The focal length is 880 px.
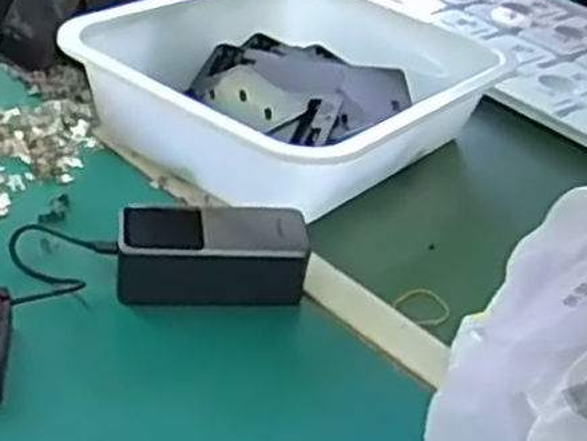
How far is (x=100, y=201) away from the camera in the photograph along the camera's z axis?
2.350 feet

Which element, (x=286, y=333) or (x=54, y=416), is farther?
(x=286, y=333)

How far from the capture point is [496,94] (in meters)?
0.98

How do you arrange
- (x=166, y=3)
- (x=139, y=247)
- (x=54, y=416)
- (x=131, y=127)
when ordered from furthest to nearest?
(x=166, y=3) > (x=131, y=127) > (x=139, y=247) > (x=54, y=416)

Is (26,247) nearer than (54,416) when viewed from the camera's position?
No

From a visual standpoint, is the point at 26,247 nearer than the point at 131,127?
Yes

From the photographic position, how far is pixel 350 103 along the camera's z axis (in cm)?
84.4

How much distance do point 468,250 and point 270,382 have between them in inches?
8.41

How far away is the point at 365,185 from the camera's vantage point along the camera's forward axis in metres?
0.77

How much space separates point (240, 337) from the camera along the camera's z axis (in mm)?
609

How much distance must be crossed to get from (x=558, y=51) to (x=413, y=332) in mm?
649

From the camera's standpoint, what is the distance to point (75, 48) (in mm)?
734

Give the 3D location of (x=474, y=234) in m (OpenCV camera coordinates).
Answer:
(0.147, 0.011, 0.713)

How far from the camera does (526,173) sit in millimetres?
864

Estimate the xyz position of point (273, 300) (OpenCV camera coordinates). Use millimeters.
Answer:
(-14, 56, 631)

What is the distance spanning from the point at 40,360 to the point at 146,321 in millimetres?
76

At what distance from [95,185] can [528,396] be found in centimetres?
41.8

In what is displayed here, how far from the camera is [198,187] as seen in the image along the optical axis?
2.411ft

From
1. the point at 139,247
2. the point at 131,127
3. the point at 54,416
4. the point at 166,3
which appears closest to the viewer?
the point at 54,416

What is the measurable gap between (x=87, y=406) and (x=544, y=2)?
98.6 cm

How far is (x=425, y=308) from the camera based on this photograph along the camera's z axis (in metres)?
0.66

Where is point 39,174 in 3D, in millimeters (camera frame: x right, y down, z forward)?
(-207, -38, 729)

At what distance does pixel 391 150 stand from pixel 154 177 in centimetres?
20.6
